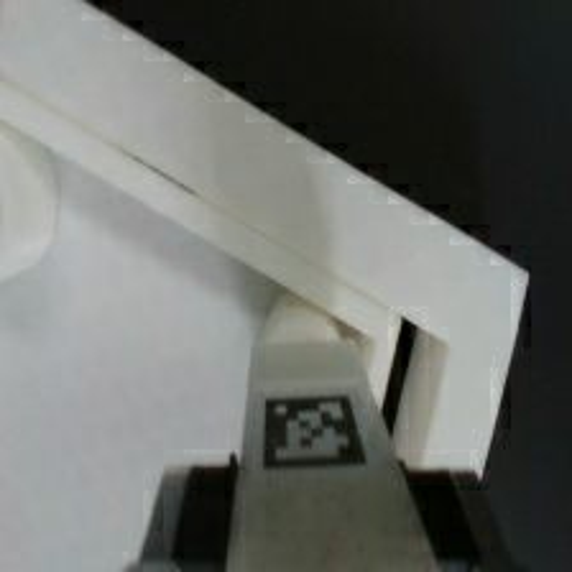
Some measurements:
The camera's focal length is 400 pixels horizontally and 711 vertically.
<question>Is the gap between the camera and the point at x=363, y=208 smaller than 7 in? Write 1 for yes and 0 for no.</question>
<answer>1</answer>
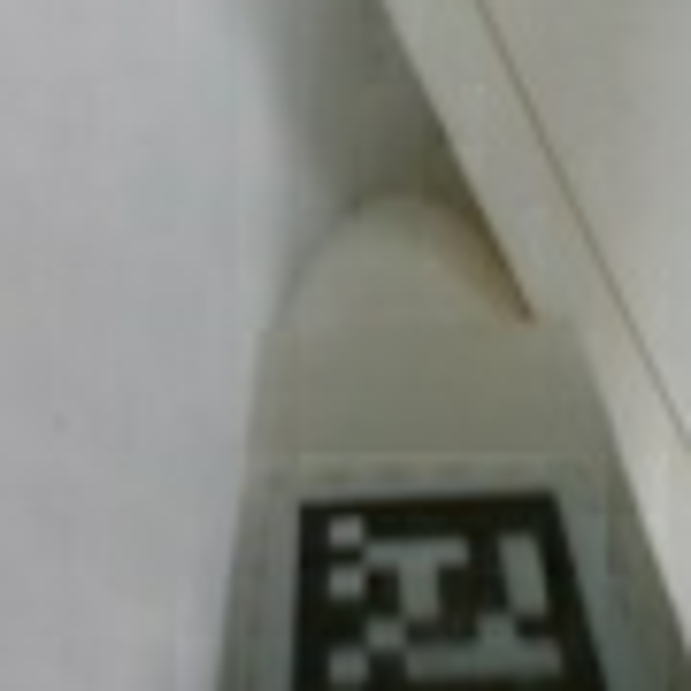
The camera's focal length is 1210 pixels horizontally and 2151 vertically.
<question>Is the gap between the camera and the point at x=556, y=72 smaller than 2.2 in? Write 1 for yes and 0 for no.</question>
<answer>0</answer>
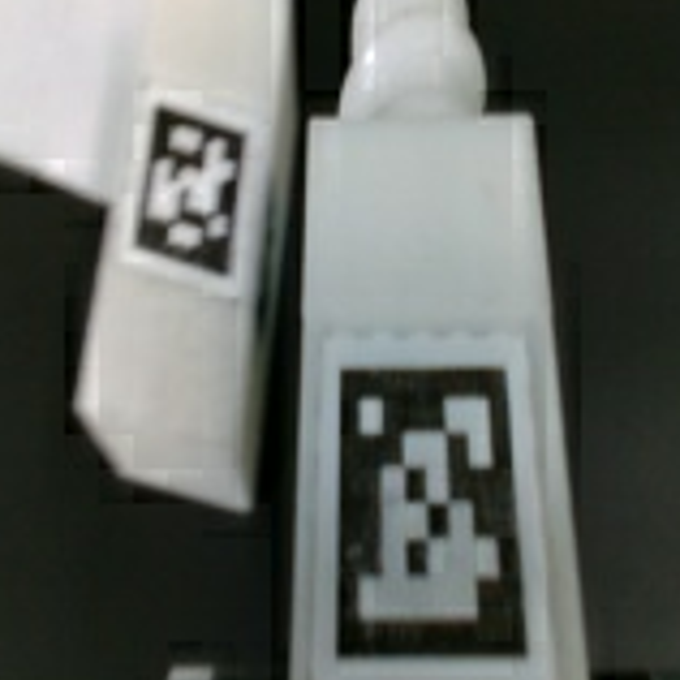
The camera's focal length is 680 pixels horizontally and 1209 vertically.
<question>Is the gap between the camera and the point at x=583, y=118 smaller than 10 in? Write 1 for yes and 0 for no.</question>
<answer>1</answer>
